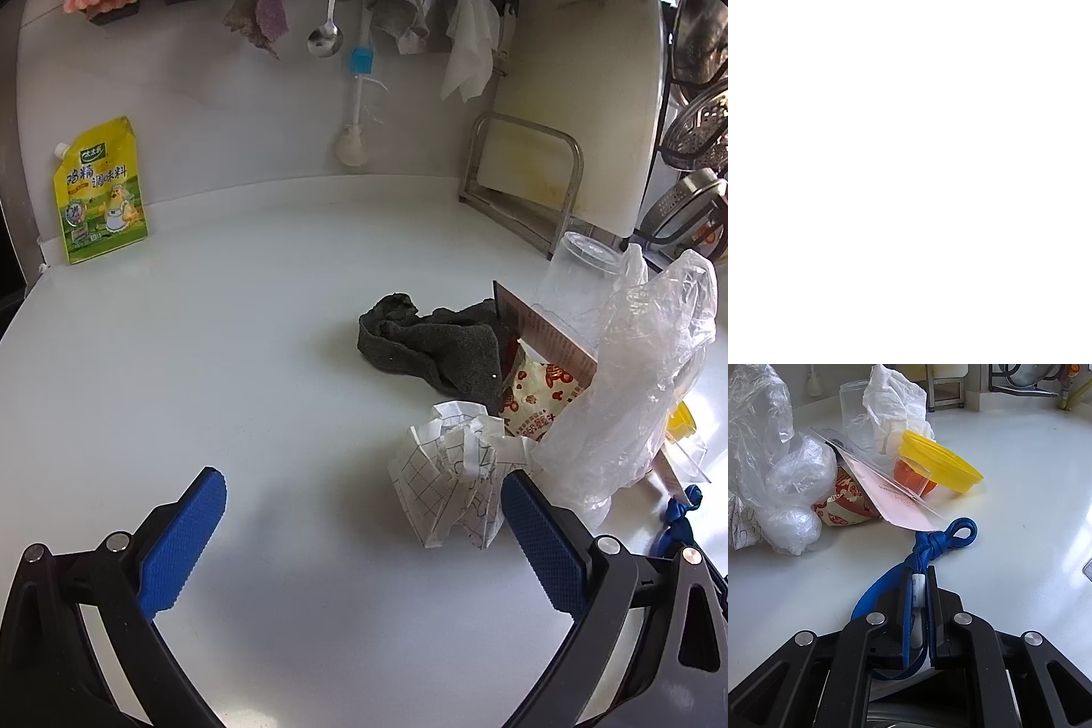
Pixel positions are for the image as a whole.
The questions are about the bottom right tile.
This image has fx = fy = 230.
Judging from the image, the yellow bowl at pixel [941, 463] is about 0.068 m long.
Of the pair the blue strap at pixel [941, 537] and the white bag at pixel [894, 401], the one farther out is the white bag.
